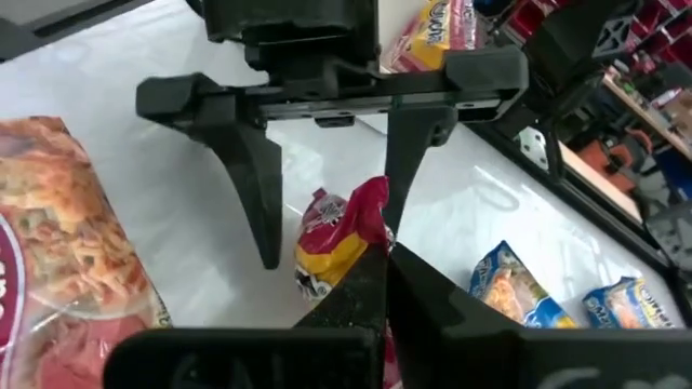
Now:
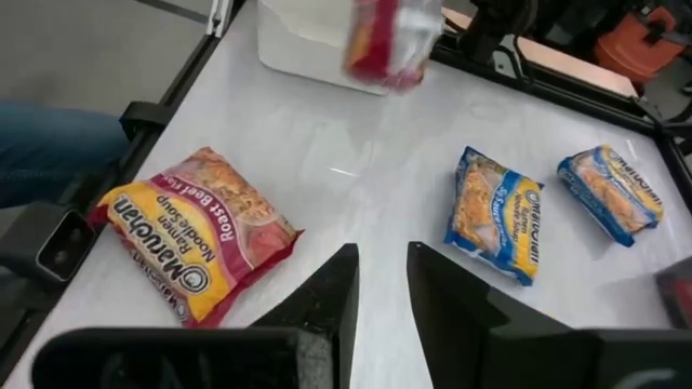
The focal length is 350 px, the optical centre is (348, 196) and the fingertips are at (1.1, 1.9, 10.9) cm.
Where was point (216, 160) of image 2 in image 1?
[64, 150]
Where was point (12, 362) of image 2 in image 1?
out of view
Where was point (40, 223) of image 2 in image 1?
out of view
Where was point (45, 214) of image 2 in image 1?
out of view
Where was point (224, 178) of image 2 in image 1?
[55, 192]
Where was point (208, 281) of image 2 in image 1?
out of view
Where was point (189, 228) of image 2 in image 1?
out of view
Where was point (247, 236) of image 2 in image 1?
[39, 346]
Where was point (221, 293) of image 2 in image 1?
out of view
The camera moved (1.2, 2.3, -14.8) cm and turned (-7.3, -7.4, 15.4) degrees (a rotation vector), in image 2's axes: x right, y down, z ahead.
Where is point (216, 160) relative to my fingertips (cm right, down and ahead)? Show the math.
Same point in image 1: (64, 150)
Lens distortion: small
Without the rotation = (64, 150) rotated by (7.3, 7.4, -15.4) degrees = (122, 177)
Disparity in x = 122 - 216 = -94 px
Pixels from centre = 122 - 348 = -226 px
Depth = (focal length * move right - pixels from centre * move ahead) / disparity = (350 * 1.2 - (-226) * (-14.8)) / (-94) = (420 - 3344.8) / (-94) = -2924.8 / (-94) = 31.1 cm
Right of the camera = (x - centre x) * depth / focal length = (216 - 348) * 31.1 / 350 = -11.7 cm
Down from the camera = (y - centre y) * depth / focal length = (160 - 196) * 31.1 / 350 = -3.2 cm
Offset = (right, down, depth) - fingertips = (-11.7, -3.2, 31.1) - (1.1, 1.9, 10.9) = (-12.8, -5.1, 20.2) cm
Would the fingertips close on that exact spot? no
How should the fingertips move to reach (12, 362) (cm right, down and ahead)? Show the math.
Same point in image 1: out of view, so can't triangulate
Depth ~ 22.1 cm
Right of the camera ~ -21.4 cm
Down from the camera ~ 10.6 cm
Offset = (right, down, depth) - fingertips = (-21.4, 10.6, 22.1) - (1.1, 1.9, 10.9) = (-22.5, 8.7, 11.2) cm
Would the fingertips close on that exact spot? no
